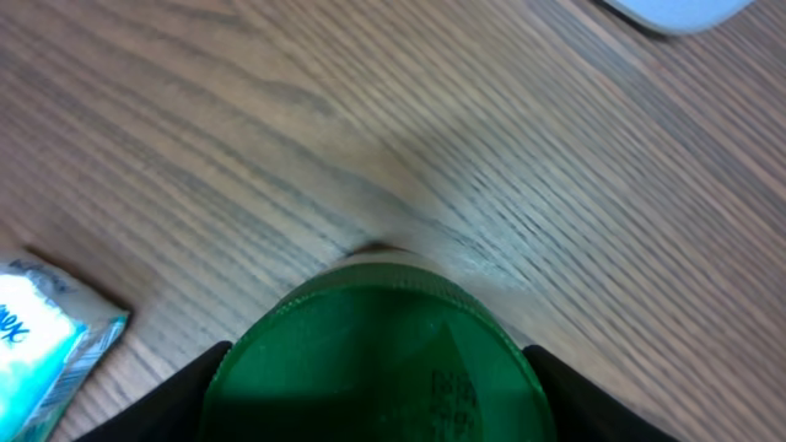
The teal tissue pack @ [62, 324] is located 4.4 inches from the end effector's fingertips.
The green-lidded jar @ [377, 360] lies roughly 1.0 inches from the fingertips.
